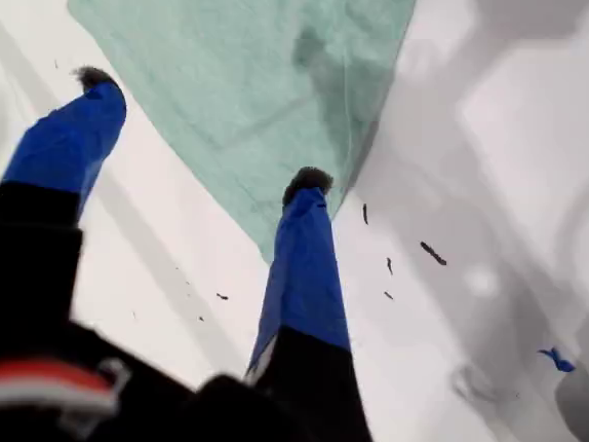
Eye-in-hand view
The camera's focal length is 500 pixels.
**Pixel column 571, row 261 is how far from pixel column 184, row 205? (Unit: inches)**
9.1 in

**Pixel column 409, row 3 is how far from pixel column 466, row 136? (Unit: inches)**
2.3 in

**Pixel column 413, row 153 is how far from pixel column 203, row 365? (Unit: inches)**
9.5 in

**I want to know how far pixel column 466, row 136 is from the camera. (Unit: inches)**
8.3 in

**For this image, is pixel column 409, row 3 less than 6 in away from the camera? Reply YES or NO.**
NO

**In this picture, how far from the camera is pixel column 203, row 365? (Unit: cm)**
38.1 cm

